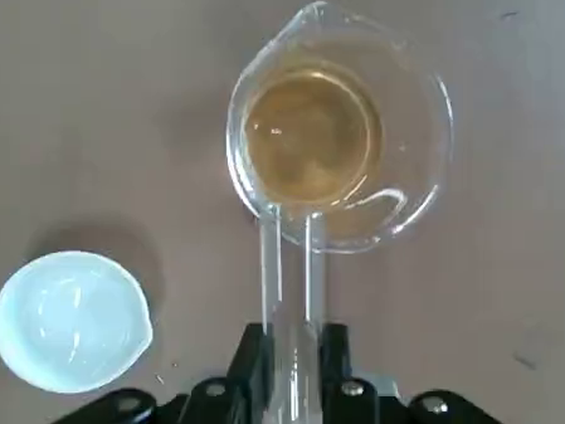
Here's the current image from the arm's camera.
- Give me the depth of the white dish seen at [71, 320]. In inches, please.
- 8.9 in
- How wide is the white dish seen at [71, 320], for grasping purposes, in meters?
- 0.067 m
